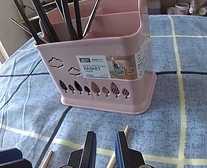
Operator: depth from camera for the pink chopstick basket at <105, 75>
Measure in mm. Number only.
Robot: 203
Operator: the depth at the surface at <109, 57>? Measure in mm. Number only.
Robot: 182
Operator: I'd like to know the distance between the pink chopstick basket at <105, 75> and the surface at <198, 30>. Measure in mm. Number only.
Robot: 324
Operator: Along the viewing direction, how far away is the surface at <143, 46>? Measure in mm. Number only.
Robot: 185
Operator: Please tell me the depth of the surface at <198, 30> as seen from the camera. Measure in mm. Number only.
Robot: 373
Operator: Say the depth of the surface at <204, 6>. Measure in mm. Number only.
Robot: 1137
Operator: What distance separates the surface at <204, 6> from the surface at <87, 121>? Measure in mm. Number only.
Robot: 1451
